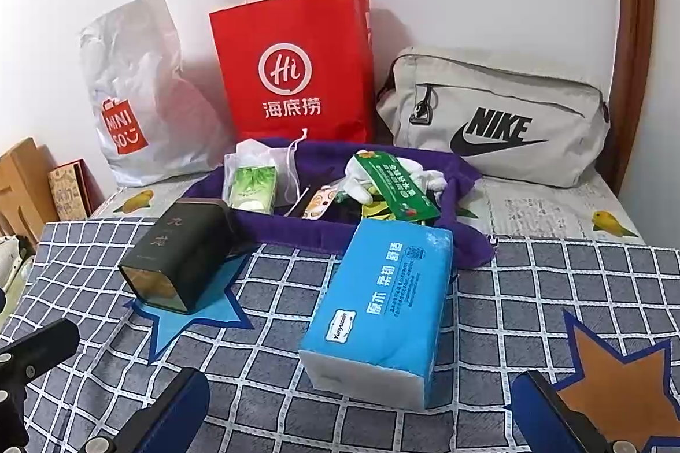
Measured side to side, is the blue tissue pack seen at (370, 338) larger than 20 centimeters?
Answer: nope
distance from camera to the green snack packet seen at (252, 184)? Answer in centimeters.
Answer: 42.5 centimeters
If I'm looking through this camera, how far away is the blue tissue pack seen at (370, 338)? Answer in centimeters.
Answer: 23.3 centimeters
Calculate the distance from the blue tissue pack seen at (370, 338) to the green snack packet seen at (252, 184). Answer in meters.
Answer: 0.284 meters
